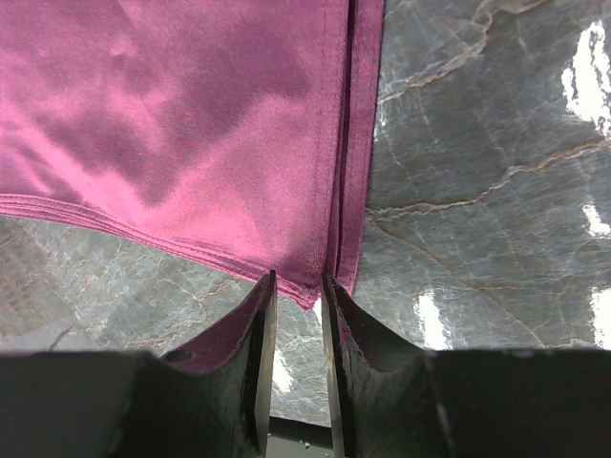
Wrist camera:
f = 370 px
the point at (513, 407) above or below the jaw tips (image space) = below
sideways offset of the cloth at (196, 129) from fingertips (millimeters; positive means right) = -40
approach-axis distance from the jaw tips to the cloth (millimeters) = 43
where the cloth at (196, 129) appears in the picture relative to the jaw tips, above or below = above
